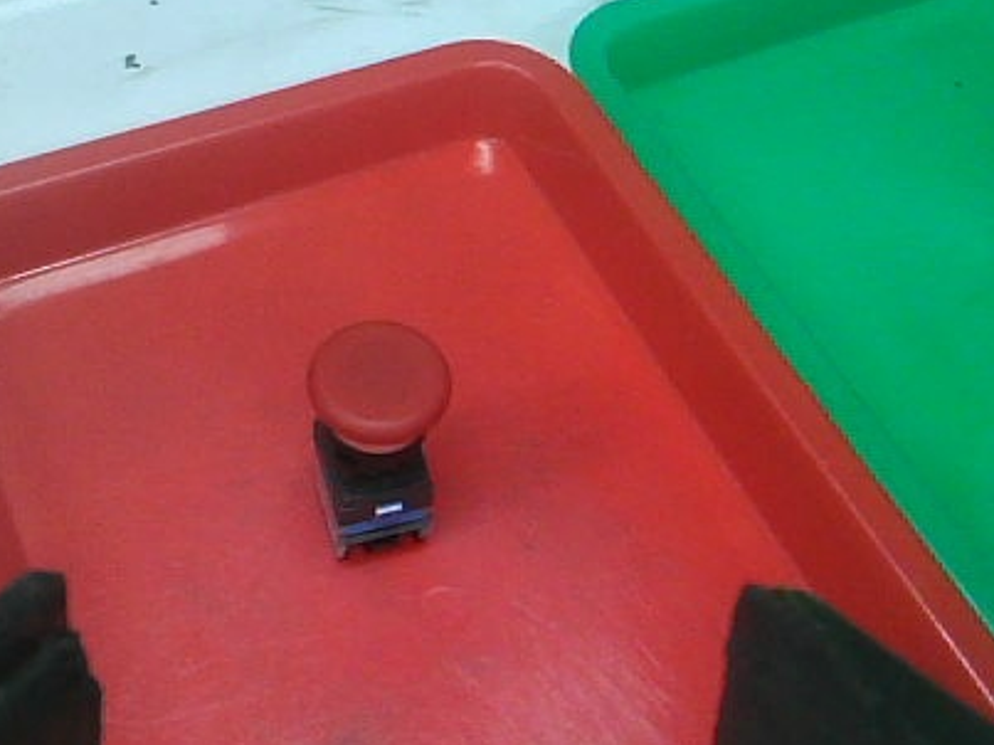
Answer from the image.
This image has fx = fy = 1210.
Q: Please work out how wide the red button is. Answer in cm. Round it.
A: around 4 centimetres
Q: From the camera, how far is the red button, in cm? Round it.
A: around 32 centimetres
